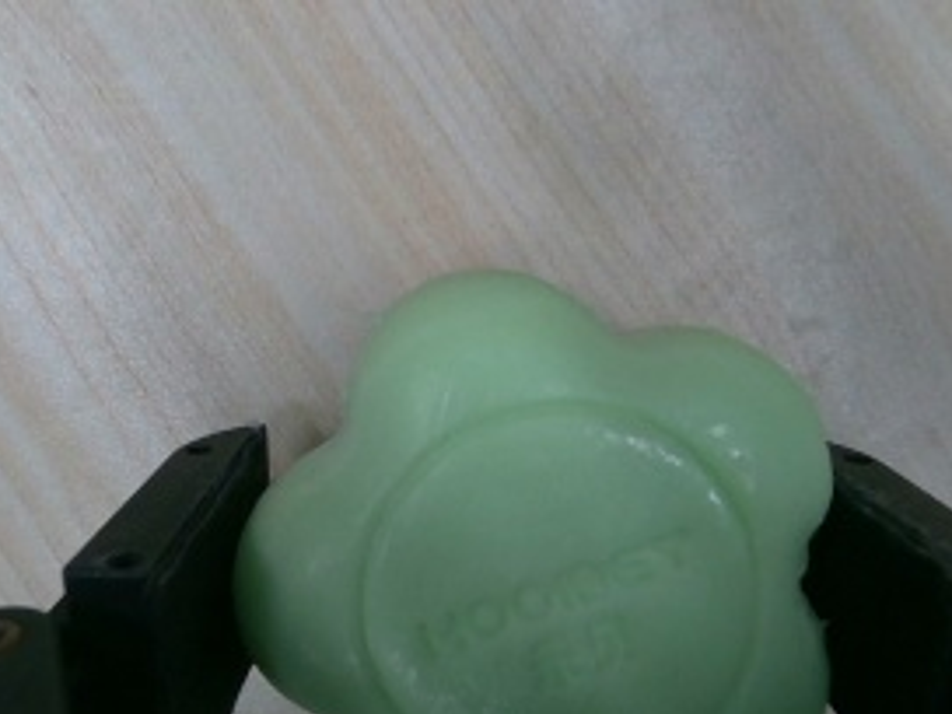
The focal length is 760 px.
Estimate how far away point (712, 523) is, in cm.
6.8
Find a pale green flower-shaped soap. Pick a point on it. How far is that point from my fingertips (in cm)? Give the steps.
Where the fingertips would meet: at (500, 463), depth ≈ 11.2 cm
Pale green flower-shaped soap: at (519, 603), depth ≈ 6.7 cm
Ahead = object depth − fingertip depth = 6.7 − 11.2 = -4.5 cm
Right of the fingertips ≈ -0.2 cm
Down from the fingertips ≈ 1.0 cm
Distance = √(ahead² + right² + down²) = √((-4.5)² + (-0.2)² + 1.0²) = 4.6 cm
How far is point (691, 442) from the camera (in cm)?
6.8
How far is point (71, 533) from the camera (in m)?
0.110
